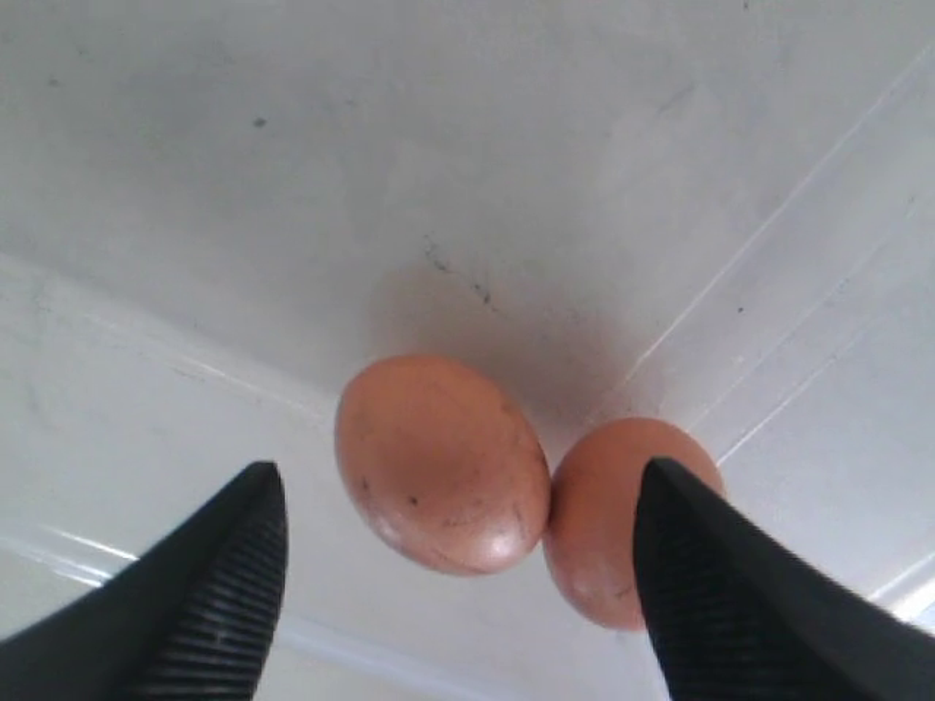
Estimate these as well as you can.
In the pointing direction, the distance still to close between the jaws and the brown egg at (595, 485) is 29 mm.
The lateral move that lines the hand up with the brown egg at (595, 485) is 28 mm to the right.
